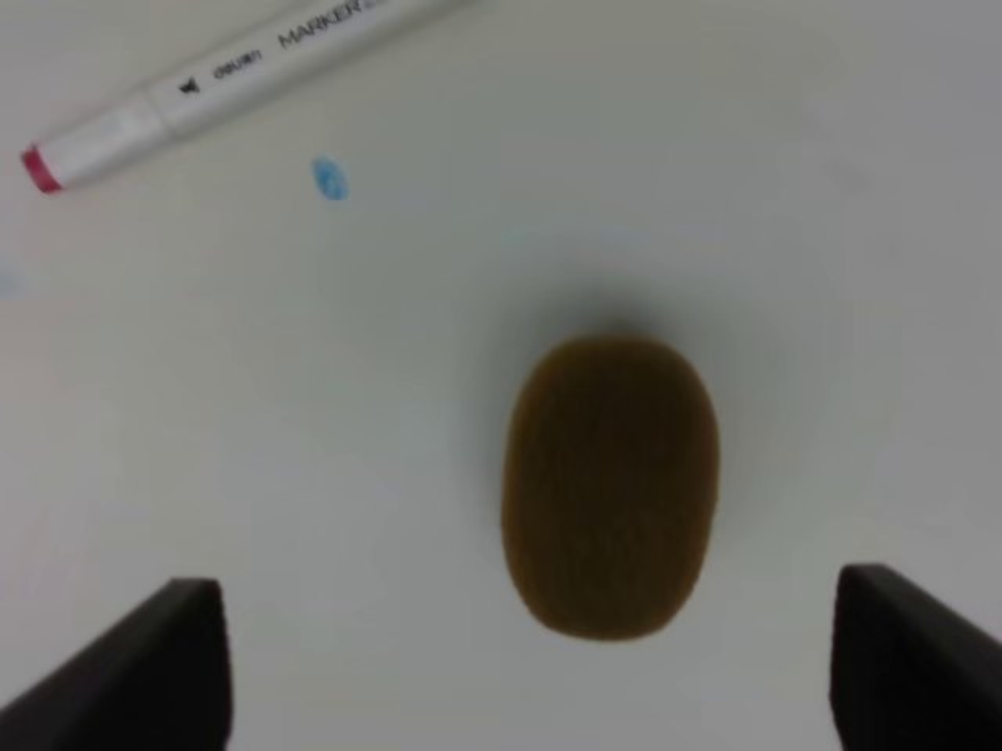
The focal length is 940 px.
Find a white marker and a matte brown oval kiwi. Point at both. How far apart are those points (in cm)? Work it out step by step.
White marker: pixel (318, 35), depth ≈ 23.9 cm
Matte brown oval kiwi: pixel (614, 452), depth ≈ 23.5 cm
Gap in the image plane ≈ 12.8 cm
Depth gap = 23.9 - 23.5 = 0.4 cm
Distance = √(gap in the image plane² + depth gap²) = √(12.8² + 0.4²) = 12.8 cm
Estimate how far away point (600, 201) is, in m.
0.261
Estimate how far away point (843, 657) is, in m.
0.116
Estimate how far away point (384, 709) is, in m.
0.284
